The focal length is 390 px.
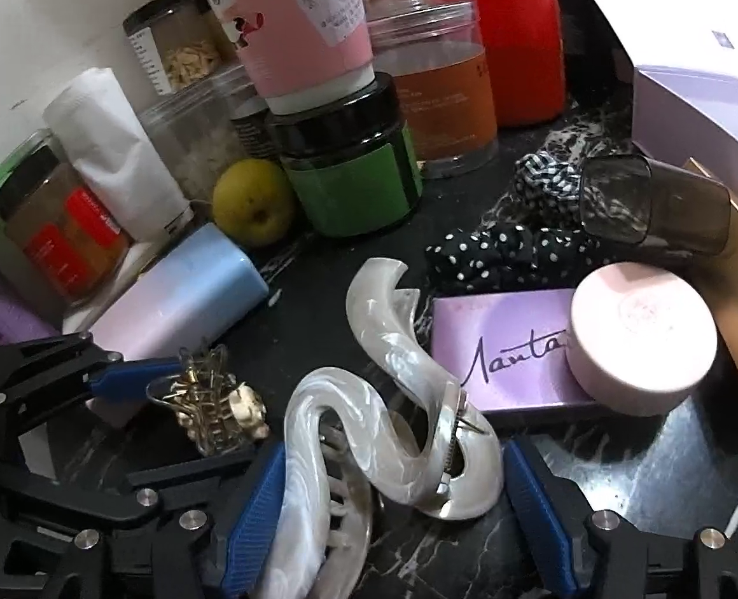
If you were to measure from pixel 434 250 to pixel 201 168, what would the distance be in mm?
200

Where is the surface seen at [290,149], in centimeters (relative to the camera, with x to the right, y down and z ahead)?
(-4.1, -7.8, 19.0)

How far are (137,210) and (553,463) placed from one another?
27.7 cm

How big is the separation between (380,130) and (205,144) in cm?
15.0

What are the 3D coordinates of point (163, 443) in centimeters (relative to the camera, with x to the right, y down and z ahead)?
(-10.4, 6.8, 16.6)

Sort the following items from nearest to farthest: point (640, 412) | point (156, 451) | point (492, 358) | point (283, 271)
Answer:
1. point (640, 412)
2. point (492, 358)
3. point (156, 451)
4. point (283, 271)

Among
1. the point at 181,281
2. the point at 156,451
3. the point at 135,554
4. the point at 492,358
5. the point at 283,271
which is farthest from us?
the point at 283,271

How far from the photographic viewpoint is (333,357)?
0.558 ft

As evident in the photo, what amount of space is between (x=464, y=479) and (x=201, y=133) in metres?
0.273

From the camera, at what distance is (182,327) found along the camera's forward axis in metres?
0.179

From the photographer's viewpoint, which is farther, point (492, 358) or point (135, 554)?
point (492, 358)

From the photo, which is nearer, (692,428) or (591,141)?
(692,428)

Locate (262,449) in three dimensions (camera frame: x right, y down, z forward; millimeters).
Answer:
(-31, 42, 103)

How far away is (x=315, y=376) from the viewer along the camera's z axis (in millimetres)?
117

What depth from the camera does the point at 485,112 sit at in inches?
8.59

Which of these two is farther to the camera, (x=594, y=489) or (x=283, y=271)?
(x=283, y=271)

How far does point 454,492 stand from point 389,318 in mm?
57

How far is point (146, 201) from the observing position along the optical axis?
0.232 meters

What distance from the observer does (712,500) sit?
0.257ft

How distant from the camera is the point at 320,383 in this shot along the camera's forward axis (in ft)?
0.376

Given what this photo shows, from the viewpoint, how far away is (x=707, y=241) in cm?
9.7

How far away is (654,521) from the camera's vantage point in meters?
0.084

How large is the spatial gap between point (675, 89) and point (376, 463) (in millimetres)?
299
